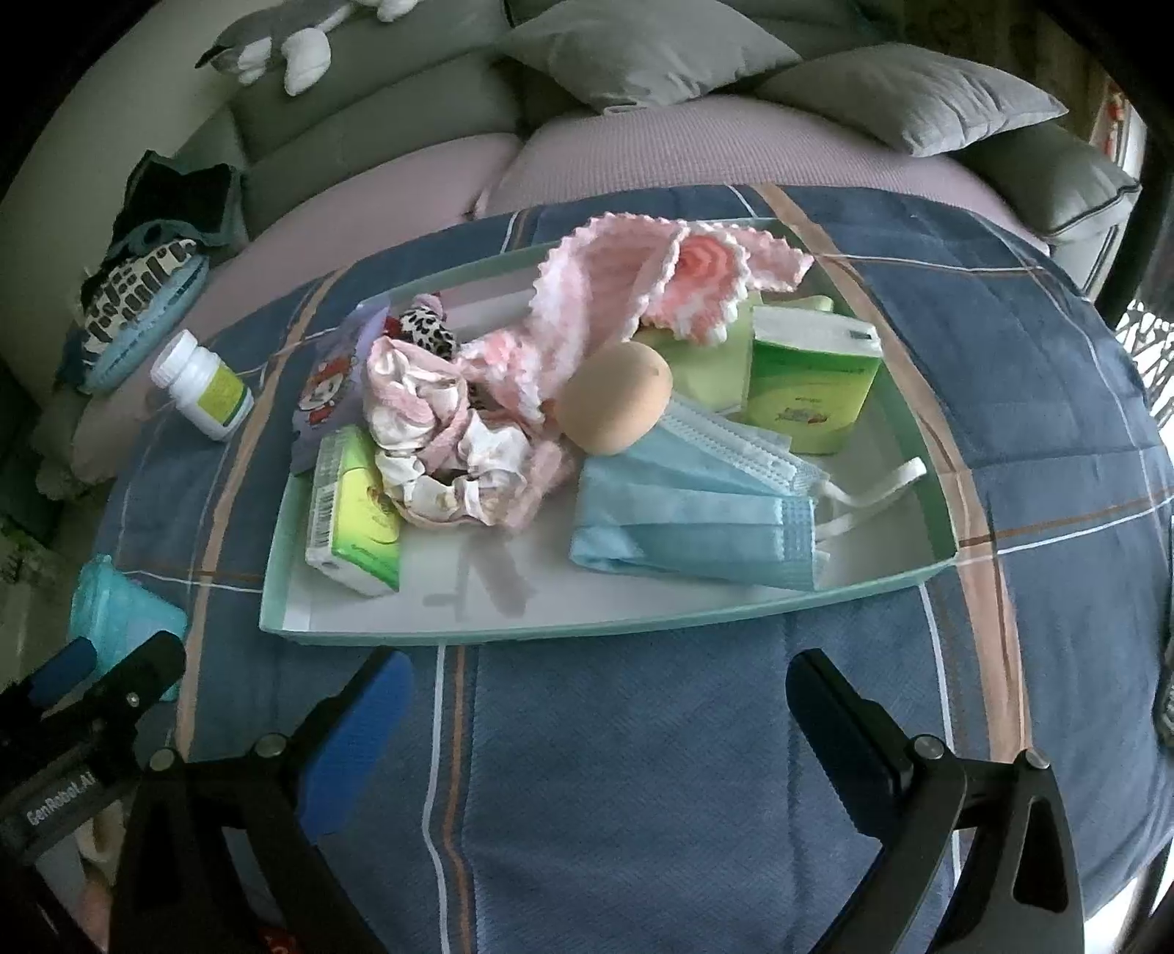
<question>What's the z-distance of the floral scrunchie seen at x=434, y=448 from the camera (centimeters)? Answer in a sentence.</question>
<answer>The floral scrunchie seen at x=434, y=448 sits 17.6 cm from the camera.</answer>
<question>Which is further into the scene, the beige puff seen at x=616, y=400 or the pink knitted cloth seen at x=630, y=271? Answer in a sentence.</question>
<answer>Comparing the beige puff seen at x=616, y=400 with the pink knitted cloth seen at x=630, y=271, the object at greater depth is the pink knitted cloth.</answer>
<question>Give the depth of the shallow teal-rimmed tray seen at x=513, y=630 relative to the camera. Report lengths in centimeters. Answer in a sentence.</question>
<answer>The camera is separated from the shallow teal-rimmed tray seen at x=513, y=630 by 15.4 cm.</answer>
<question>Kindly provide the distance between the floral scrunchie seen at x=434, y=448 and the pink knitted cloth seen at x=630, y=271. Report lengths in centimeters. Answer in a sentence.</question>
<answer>From the floral scrunchie seen at x=434, y=448 to the pink knitted cloth seen at x=630, y=271 it is 13.2 cm.</answer>
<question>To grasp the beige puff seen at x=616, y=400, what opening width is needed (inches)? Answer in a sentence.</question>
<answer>To fit around the beige puff seen at x=616, y=400, the fingers should spread 1.9 in.</answer>
